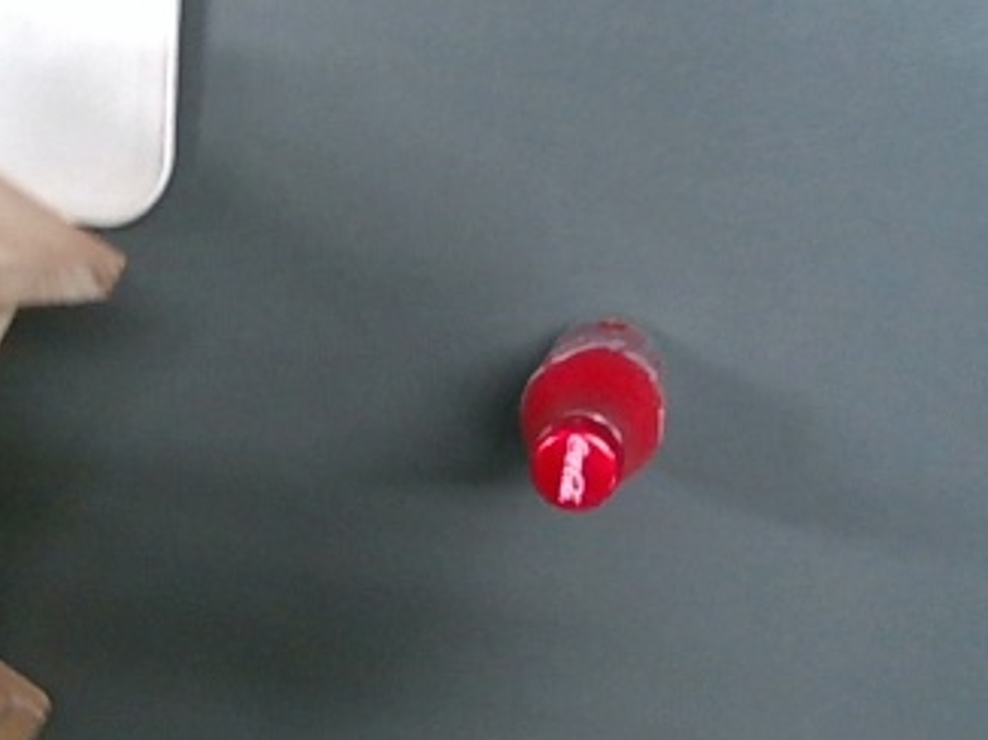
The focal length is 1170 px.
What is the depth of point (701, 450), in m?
0.537
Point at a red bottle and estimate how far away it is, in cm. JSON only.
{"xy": [589, 407], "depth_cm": 37.6}
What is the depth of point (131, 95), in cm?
54.0
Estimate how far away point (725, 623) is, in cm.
55.1
